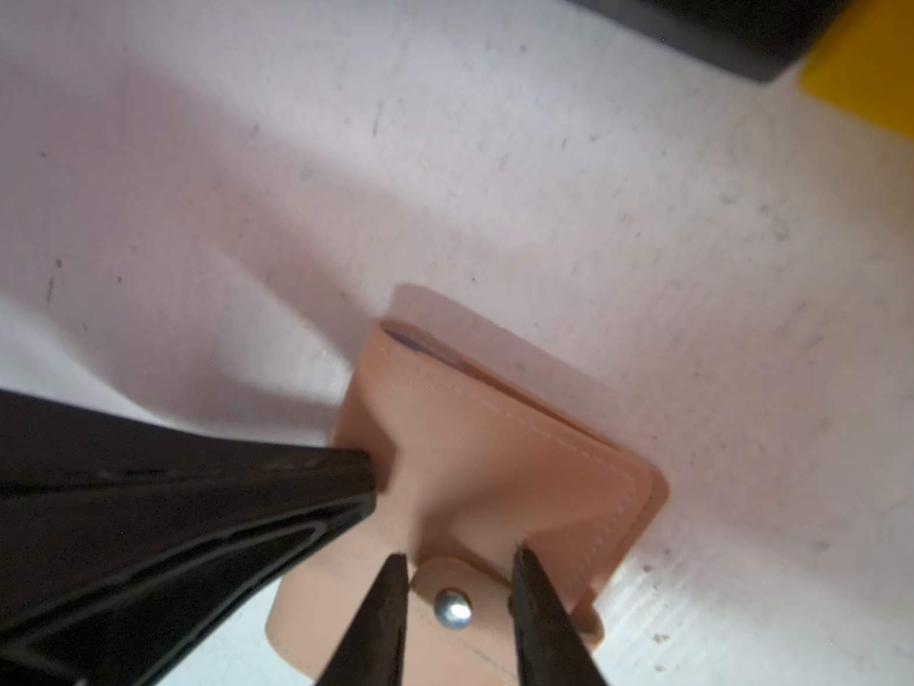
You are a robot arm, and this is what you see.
- I'm trying to aim at the round metal snap button seen at (x=453, y=608) — tell me the sideways and up/down shift.
- 0.3 cm to the left and 1.0 cm down
- Tell me how far into the scene the round metal snap button seen at (x=453, y=608) sits, measured from the camera.
- 9.8 cm
